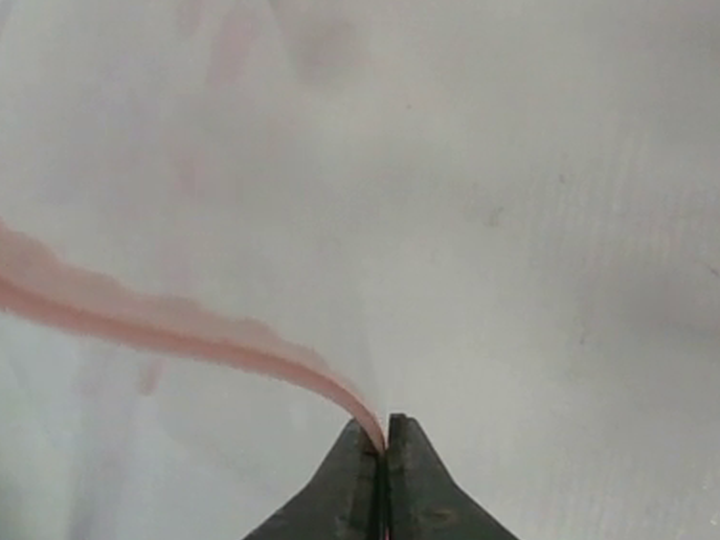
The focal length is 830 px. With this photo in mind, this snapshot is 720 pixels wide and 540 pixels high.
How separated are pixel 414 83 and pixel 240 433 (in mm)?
151

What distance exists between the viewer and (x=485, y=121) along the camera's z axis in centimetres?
24.9

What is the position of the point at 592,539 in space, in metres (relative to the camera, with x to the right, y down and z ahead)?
(0.069, 0.079, 0.237)

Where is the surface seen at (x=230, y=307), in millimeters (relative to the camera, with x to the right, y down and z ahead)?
(-51, 14, 322)

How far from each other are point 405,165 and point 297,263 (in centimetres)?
5.8

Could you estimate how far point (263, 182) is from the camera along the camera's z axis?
306 mm

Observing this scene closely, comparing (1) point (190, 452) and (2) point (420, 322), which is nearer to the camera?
(2) point (420, 322)

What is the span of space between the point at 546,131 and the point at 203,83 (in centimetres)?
14.4

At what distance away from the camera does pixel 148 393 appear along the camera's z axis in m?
0.353

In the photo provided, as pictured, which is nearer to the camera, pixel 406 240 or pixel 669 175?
pixel 669 175

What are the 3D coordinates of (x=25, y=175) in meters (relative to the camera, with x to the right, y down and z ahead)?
(-0.161, -0.046, 0.403)

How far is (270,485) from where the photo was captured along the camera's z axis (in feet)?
1.030

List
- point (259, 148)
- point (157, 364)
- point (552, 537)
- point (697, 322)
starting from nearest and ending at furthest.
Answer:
1. point (697, 322)
2. point (552, 537)
3. point (259, 148)
4. point (157, 364)

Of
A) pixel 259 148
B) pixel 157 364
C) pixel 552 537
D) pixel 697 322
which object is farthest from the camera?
pixel 157 364

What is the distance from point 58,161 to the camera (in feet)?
1.264

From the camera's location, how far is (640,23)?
22.1 cm

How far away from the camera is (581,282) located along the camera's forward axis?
0.235 meters

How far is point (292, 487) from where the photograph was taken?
308 mm

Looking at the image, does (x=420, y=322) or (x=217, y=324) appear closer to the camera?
(x=420, y=322)

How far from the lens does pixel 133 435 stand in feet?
1.184

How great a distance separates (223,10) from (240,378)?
138 mm

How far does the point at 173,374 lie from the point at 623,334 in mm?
193

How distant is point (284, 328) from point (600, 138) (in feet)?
0.445
